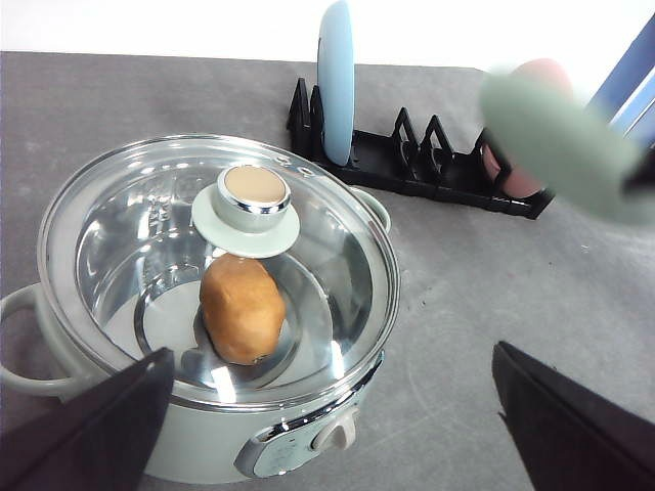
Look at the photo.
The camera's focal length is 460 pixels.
In this picture, how far from the camera is the potato?
Around 13.5 in.

Width of the potato please.
About 2.4 in.

